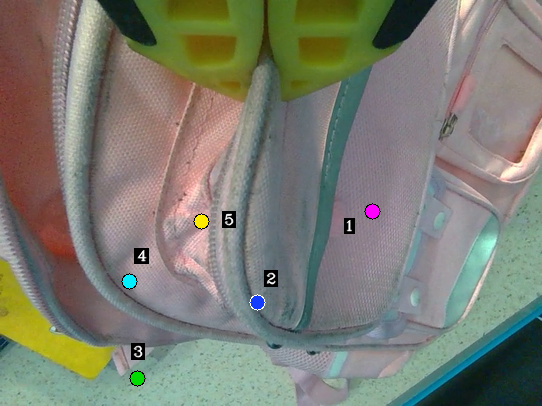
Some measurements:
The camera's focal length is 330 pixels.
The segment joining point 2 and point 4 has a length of four centimetres.
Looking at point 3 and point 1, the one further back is point 3.
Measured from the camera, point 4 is ten centimetres away.
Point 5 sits nine centimetres from the camera.
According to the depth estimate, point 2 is nine centimetres from the camera.
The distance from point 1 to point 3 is thirty-four centimetres.
